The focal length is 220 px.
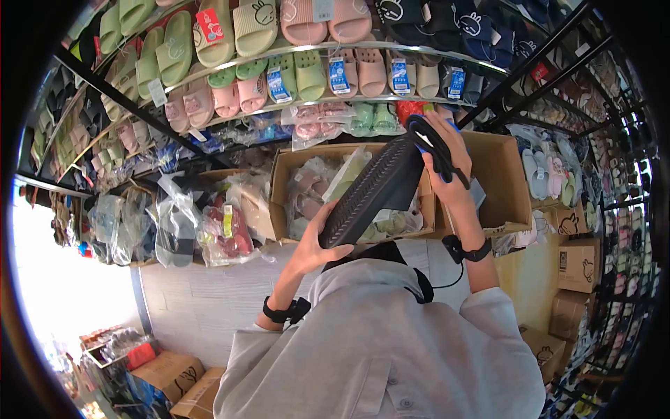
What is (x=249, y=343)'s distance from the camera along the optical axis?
1.010ft

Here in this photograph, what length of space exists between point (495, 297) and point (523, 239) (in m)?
1.023

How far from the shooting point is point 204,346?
4.583 ft

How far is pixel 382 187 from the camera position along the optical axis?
323mm

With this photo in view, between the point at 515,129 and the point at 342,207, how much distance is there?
117.7 centimetres

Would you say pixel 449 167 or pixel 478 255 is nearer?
pixel 449 167

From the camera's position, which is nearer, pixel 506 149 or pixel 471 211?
pixel 471 211

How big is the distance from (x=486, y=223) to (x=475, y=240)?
1.139m

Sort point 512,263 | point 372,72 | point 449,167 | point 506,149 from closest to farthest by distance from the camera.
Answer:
point 449,167
point 372,72
point 506,149
point 512,263

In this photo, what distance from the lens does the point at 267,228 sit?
0.952 m

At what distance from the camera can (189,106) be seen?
54.9 cm

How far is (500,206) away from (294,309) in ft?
4.147

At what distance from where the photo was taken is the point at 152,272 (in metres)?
1.484

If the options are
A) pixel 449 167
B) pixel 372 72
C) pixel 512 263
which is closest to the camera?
pixel 449 167

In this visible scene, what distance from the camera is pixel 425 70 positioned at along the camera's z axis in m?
0.584

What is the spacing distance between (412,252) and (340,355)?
1.548 m

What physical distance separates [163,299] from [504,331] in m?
2.492

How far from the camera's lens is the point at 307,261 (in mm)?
359

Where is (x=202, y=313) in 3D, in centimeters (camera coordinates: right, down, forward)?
(-123.0, 89.0, 149.2)

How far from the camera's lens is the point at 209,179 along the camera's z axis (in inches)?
40.90

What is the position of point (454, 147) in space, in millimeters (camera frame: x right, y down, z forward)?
(178, -104, 287)

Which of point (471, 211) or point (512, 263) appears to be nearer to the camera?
point (471, 211)

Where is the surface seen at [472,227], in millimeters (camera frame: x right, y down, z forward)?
(239, 23, 330)
